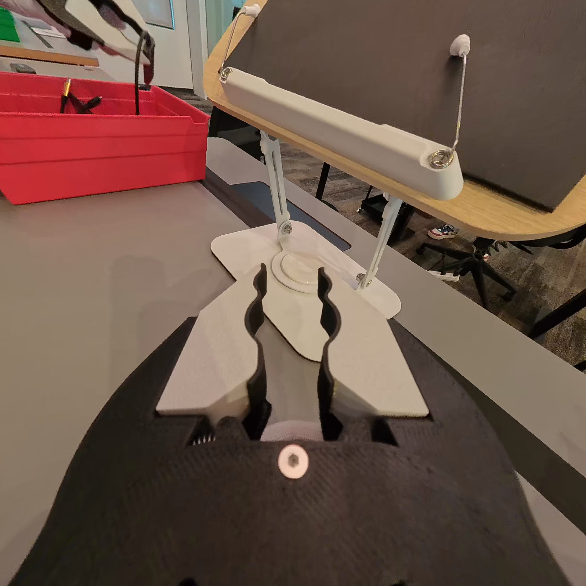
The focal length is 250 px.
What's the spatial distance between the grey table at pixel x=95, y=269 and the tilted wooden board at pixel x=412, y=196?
~312 millimeters.
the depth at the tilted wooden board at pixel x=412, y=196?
~154 millimeters.
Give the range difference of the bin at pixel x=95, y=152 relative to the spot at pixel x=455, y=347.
~49 millimeters.
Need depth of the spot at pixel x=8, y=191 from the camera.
~300 millimeters.
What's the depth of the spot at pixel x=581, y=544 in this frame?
~170 millimeters.
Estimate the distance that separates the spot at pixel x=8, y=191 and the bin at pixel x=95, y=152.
~109 millimeters.
